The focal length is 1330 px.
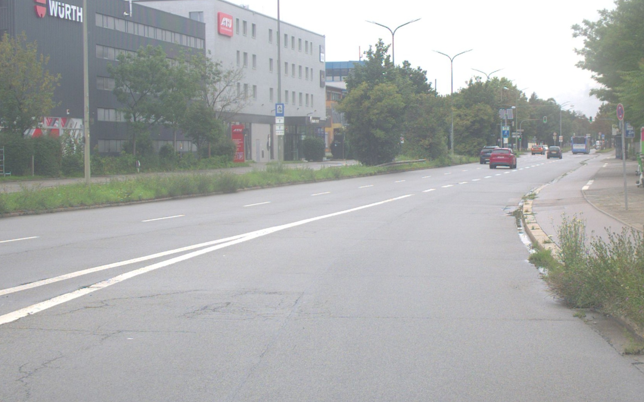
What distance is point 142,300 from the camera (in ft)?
48.2

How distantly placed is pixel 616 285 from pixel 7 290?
7.02 meters

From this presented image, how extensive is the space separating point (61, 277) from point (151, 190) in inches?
961

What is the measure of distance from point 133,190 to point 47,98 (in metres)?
36.1

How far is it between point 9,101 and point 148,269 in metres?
60.1

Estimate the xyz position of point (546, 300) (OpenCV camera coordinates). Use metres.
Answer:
(2.58, 1.13, 15.25)

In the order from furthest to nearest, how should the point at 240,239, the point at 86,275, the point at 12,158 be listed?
the point at 12,158
the point at 240,239
the point at 86,275

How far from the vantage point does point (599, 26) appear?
240ft

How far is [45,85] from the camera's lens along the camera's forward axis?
7620 centimetres

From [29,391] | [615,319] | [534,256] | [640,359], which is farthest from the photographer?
[534,256]

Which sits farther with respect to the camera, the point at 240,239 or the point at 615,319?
the point at 240,239

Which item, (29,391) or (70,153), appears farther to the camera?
(70,153)

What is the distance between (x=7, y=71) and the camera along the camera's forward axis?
7464 cm

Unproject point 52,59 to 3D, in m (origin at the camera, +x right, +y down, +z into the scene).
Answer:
(-15.29, -7.99, 75.70)

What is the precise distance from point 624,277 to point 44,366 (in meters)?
6.08

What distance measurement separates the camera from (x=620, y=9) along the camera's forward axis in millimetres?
79738

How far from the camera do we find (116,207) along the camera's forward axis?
36.6 meters

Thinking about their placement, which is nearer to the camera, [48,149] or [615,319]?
[615,319]

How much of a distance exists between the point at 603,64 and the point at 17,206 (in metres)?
44.8

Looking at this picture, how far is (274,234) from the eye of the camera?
26037 mm

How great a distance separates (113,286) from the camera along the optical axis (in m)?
16.1

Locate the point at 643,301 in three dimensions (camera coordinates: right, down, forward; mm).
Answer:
(3075, 958, 12687)

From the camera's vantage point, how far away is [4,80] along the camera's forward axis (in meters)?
74.7
